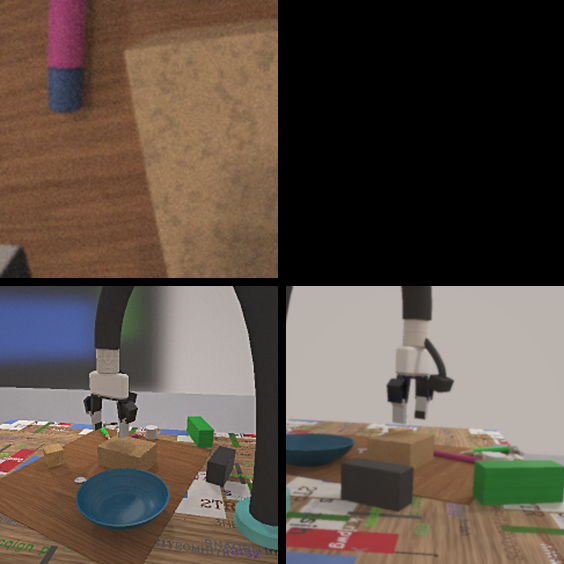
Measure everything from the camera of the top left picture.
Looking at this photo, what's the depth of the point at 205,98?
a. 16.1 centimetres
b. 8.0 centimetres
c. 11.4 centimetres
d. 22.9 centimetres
b. 8.0 centimetres
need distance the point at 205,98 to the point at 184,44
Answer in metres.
0.012 metres
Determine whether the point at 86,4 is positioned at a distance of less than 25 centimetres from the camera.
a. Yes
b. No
a. Yes
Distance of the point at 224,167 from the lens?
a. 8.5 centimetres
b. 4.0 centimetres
a. 8.5 centimetres
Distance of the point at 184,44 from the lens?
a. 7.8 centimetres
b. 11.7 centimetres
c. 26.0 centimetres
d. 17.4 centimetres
a. 7.8 centimetres
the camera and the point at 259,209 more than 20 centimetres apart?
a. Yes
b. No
b. No
